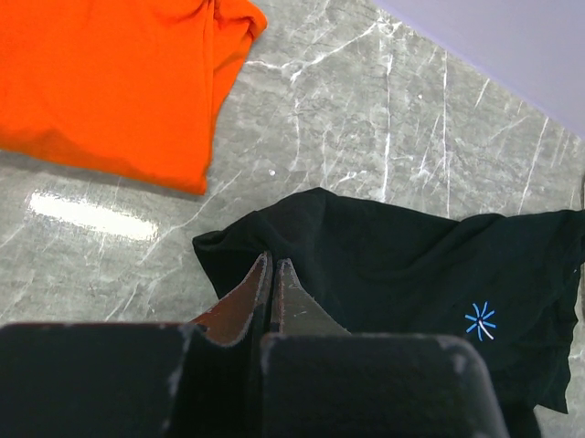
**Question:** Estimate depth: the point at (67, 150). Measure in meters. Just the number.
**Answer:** 0.258

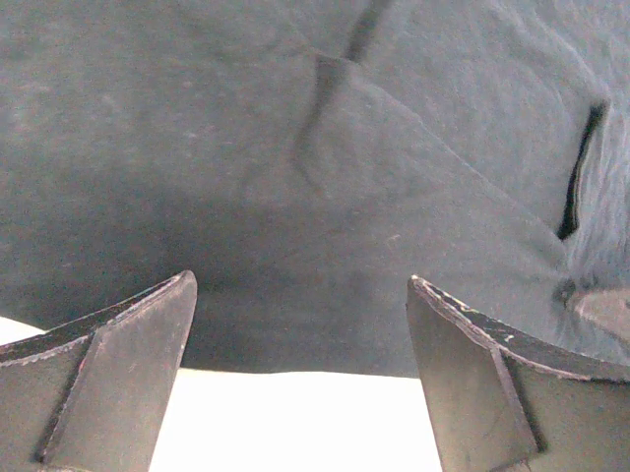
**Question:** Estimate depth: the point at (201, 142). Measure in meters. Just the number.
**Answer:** 0.150

